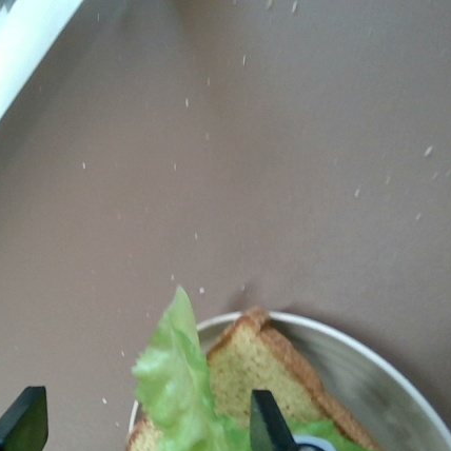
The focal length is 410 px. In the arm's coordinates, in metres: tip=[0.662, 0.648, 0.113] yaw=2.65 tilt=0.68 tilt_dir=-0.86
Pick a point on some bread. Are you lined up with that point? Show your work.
Bread: pixel (252, 357)
Spot straight below the gripper: (182, 393)
Offset right in the image ≈ 0.010 m
Offset up in the image ≈ 0.011 m
Image right, in the arm's axes = (cos(yaw), sin(yaw)) = (cos(2.65), sin(2.65)) = (-0.882, 0.472)
Image up, in the arm's axes = (-sin(yaw), cos(yaw)) = (-0.472, -0.882)
Move = offset right · image right + offset up · image up = 0.010 · (-0.882, 0.472) + 0.011 · (-0.472, -0.882) = (-0.014, -0.005) m
Goal = tip + move = (0.662, 0.648) + (-0.014, -0.005) = (0.648, 0.643) m
Length of the move = √((-0.014)² + (-0.005)²) = 0.015 m
Lined up (within 0.02 m)? 0.015 < 0.02, so yes
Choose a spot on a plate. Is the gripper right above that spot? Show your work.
Plate: pixel (357, 376)
Spot straight below the gripper: (182, 393)
Offset right in the image ≈ 0.056 m
Offset up in the image ≈ 0.002 m
Image right, in the arm's axes = (cos(yaw), sin(yaw)) = (cos(2.65), sin(2.65)) = (-0.882, 0.472)
Image up, in the arm's axes = (-sin(yaw), cos(yaw)) = (-0.472, -0.882)
Move = offset right · image right + offset up · image up = 0.056 · (-0.882, 0.472) + 0.002 · (-0.472, -0.882) = (-0.050, 0.025) m
Goal = tip + move = (0.662, 0.648) + (-0.050, 0.025) = (0.612, 0.673) m
Length of the move = √((-0.050)² + 0.025²) = 0.056 m
Lined up (within 0.02 m)? 0.056 ≥ 0.02, so no
